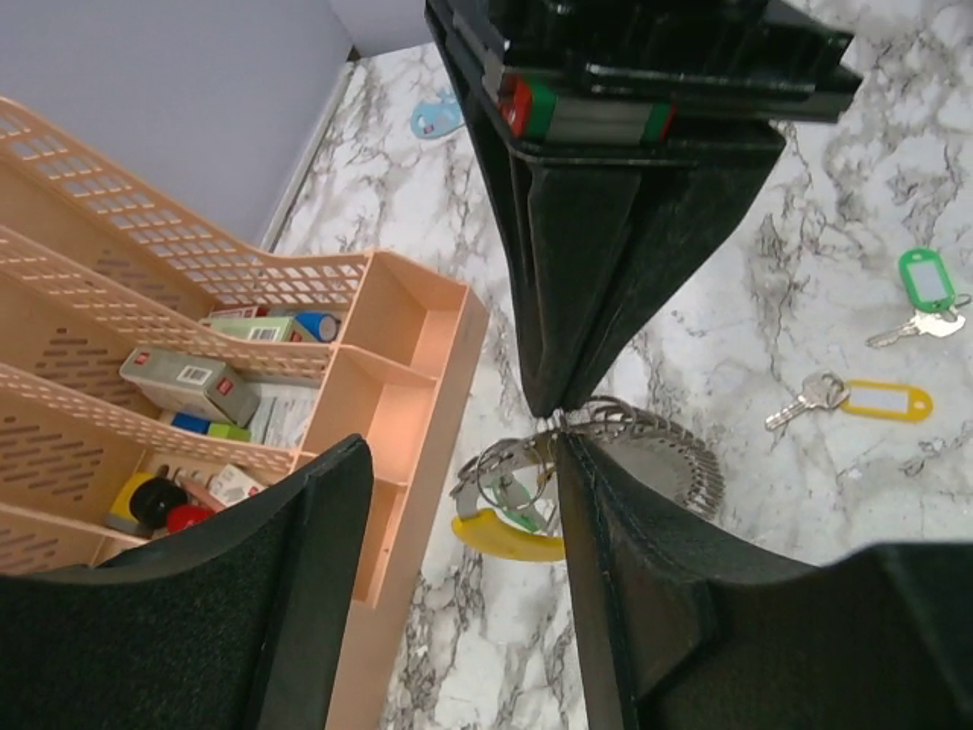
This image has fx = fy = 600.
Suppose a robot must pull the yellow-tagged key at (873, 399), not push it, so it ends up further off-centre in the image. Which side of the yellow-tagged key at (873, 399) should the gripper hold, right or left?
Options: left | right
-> right
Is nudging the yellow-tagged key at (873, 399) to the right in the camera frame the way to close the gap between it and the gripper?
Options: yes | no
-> no
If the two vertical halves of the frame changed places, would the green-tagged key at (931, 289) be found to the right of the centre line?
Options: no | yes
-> no
